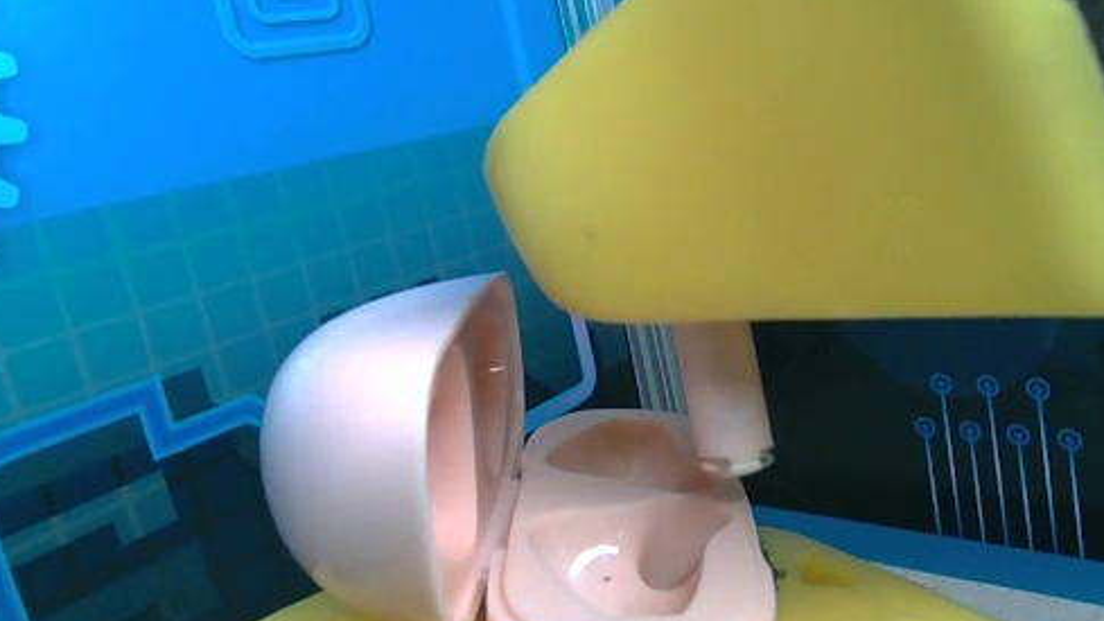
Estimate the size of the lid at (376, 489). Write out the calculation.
True size: about 2.6 cm
Edges: (348, 601), (429, 286)
Apparent size = sqrt((429 - 348)^2 + (601 - 286)^2) = 325 px
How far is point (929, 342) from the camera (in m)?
0.697
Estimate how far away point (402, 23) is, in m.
0.681
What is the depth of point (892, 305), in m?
0.051
